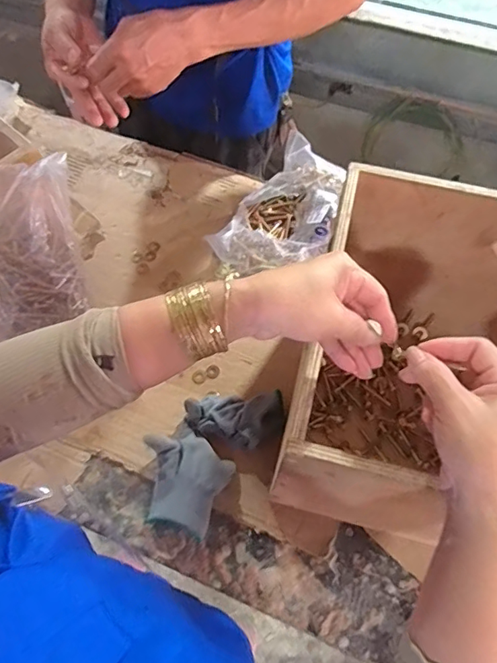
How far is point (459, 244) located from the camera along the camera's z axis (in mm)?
601

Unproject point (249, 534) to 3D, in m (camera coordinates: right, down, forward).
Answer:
(0.002, 0.241, 0.593)

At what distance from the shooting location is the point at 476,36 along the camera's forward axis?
1.26 m

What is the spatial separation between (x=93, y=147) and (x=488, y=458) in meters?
0.82

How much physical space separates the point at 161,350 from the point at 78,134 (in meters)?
0.70

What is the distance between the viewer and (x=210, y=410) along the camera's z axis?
0.63 metres

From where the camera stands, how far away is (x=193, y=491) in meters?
0.58

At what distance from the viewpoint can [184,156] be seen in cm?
89.7

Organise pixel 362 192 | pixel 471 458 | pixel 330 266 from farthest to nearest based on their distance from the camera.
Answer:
pixel 362 192 → pixel 330 266 → pixel 471 458

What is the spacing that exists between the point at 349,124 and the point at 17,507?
2.03 meters

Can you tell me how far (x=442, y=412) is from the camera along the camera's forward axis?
1.079ft

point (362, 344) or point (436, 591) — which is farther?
point (362, 344)

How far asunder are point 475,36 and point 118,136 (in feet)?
3.21

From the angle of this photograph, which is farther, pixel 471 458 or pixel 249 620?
pixel 249 620

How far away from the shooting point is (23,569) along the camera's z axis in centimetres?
24.6

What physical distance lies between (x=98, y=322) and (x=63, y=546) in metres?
0.14

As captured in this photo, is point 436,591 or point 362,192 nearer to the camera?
point 436,591

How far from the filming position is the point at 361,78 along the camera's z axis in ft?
4.80

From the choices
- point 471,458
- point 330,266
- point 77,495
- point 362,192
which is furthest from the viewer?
point 77,495

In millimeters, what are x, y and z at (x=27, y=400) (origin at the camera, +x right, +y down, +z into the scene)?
(-149, 47, 337)

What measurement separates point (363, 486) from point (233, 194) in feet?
1.84

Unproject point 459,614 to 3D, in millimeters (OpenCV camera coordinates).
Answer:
(126, 169, 297)

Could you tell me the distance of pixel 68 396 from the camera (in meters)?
0.34
